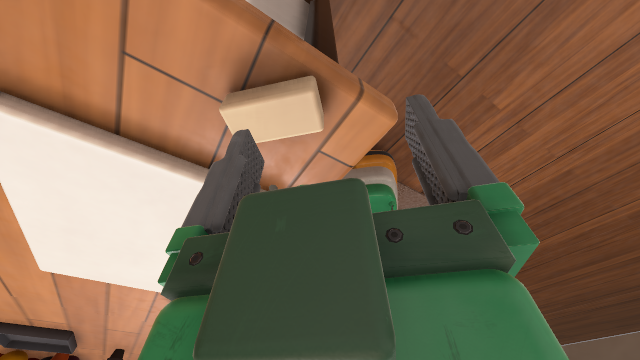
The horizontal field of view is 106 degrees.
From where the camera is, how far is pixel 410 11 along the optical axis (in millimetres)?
824

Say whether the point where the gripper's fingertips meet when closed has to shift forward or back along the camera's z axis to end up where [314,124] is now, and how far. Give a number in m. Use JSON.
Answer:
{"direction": "forward", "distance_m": 0.048}

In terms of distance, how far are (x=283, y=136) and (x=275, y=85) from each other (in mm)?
42

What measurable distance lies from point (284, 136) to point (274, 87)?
40 millimetres

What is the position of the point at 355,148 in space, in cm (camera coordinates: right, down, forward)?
(3.7, -3.3, 25.6)

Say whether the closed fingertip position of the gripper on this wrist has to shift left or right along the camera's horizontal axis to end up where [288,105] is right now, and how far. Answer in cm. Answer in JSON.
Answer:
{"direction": "left", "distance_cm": 3.0}

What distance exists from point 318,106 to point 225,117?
76mm

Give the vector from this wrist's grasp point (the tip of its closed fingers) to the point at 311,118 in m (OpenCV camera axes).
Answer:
(-0.012, -0.020, 0.044)

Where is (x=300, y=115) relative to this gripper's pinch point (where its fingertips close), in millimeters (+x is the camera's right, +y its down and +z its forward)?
(-21, -22, 42)

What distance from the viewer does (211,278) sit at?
71 mm

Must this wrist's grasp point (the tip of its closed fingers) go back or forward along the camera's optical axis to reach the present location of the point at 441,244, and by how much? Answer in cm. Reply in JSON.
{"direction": "back", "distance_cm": 9.2}

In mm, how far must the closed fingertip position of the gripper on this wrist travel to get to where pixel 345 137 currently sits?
94

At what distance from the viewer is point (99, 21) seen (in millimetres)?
176

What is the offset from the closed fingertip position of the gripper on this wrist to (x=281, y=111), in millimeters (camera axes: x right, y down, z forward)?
(-36, -25, 40)

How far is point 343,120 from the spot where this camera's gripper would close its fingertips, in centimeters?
8.3

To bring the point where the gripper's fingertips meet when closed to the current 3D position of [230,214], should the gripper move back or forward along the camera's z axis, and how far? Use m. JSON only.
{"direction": "back", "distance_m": 0.040}

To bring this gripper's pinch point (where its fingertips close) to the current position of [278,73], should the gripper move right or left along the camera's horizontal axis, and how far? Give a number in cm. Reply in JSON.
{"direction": "left", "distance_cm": 3.9}

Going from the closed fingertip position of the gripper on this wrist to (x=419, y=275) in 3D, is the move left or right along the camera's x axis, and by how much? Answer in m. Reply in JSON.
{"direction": "right", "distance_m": 0.020}

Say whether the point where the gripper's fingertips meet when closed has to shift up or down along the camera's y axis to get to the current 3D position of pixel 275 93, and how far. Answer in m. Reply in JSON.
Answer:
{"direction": "up", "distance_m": 0.037}

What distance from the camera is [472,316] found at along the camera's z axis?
50mm
